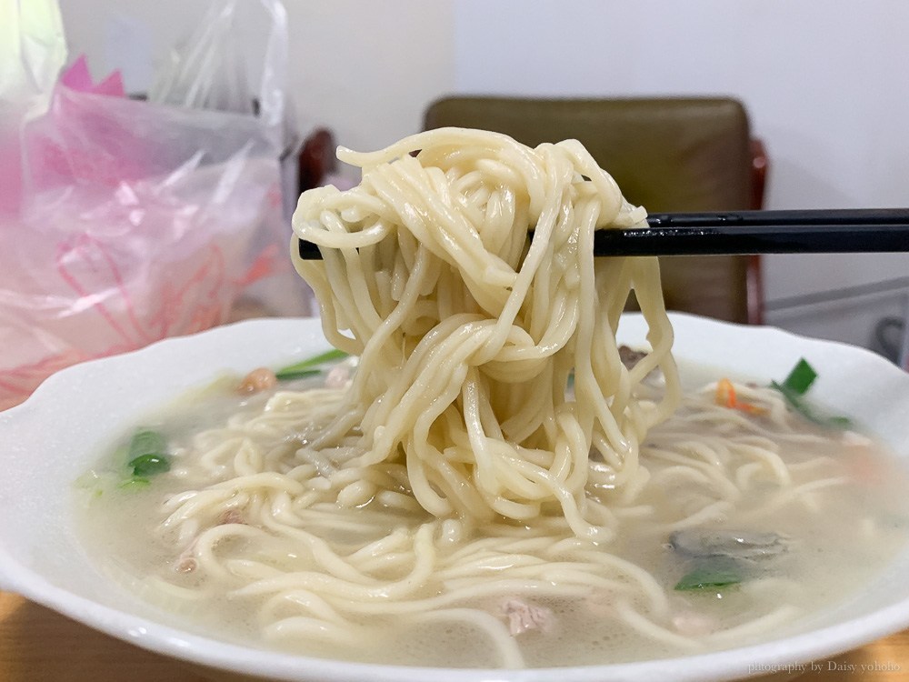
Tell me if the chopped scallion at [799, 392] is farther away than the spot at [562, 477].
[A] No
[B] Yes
B
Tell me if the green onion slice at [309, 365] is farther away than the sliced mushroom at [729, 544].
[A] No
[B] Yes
B
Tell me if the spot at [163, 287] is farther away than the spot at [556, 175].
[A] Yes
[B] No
A
